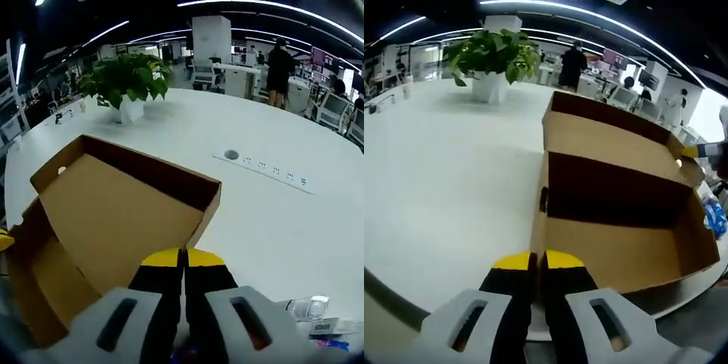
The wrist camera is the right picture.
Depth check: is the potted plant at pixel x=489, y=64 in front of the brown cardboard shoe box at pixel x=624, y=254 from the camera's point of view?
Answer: No.
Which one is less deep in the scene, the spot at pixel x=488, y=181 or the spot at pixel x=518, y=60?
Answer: That would be the spot at pixel x=488, y=181.
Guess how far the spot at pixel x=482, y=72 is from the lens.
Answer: I'd say 41.7 cm.
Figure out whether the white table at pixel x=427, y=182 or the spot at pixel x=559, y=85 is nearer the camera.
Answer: The closer one is the white table at pixel x=427, y=182.
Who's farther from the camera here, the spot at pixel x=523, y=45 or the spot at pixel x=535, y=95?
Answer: The spot at pixel x=535, y=95 is deeper.
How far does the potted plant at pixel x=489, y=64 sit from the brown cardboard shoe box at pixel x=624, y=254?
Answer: About 59.0 cm, straight-line.
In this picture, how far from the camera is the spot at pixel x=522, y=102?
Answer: 59.9 cm or so.
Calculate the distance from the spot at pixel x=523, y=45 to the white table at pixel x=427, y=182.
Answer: Close to 55.9 cm.
